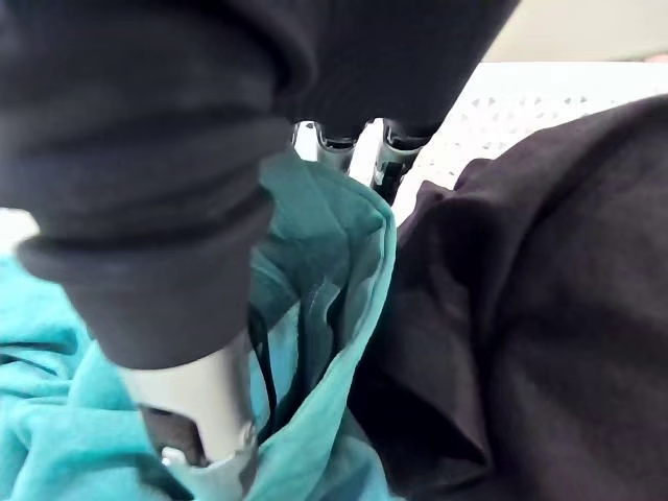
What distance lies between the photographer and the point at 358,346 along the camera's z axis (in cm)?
9.4

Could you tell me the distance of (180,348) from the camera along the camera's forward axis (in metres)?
0.060

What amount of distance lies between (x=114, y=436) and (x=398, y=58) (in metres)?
0.132

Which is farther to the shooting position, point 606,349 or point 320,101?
point 606,349

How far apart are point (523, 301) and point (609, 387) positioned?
3.4 centimetres

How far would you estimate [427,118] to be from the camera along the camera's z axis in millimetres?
86

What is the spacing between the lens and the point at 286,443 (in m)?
0.093

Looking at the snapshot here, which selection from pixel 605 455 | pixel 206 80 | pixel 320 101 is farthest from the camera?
pixel 605 455

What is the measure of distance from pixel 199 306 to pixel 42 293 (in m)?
0.124

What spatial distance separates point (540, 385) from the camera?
0.341 feet

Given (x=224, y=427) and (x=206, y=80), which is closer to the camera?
(x=206, y=80)

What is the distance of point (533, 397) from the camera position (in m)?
0.104

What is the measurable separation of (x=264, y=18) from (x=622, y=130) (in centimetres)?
11.7

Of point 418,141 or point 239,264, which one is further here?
point 418,141

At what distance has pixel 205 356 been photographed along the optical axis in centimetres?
6.4

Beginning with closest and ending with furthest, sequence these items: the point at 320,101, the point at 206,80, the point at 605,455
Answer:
the point at 206,80, the point at 320,101, the point at 605,455

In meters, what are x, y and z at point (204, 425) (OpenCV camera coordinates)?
(-0.028, 0.037, 0.071)

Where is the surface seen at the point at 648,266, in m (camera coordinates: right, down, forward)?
(0.092, 0.001, 0.089)

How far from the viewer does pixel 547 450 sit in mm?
99

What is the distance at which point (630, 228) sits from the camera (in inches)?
3.76

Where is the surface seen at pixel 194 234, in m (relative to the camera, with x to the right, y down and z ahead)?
(-0.021, -0.005, 0.050)

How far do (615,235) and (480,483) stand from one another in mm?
94

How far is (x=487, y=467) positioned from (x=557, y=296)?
63mm
